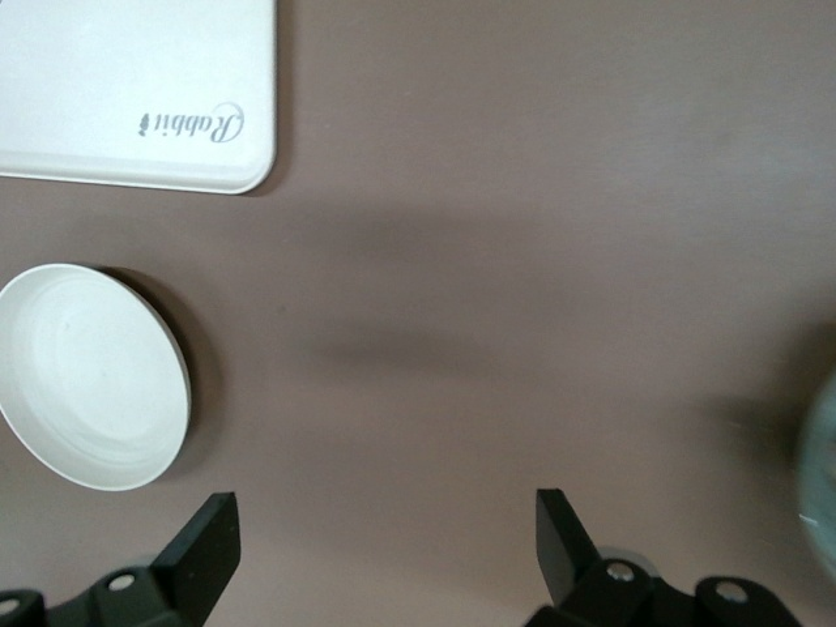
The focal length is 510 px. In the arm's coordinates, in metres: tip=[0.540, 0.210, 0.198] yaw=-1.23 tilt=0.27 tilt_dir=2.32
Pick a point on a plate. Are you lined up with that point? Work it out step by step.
Plate: at (94, 378)
Spot straight below the gripper: (474, 339)
Error right in the picture: about -0.331 m
Error up in the picture: about -0.053 m
Picture right, in the arm's axes = (cos(yaw), sin(yaw)) = (cos(-1.23), sin(-1.23)) = (0.334, -0.942)
Picture up, in the arm's axes = (-sin(yaw), cos(yaw)) = (0.942, 0.334)
Move = error right * picture right + error up * picture up = -0.331 * (0.334, -0.942) + (-0.053) * (0.942, 0.334) = (-0.160, 0.294) m
Goal = tip + move = (0.540, 0.210) + (-0.160, 0.294) = (0.380, 0.504) m
Distance to move = sqrt((-0.160)^2 + 0.294^2) = 0.335 m
Lined up (within 0.02 m)? 0.335 >= 0.02, so no
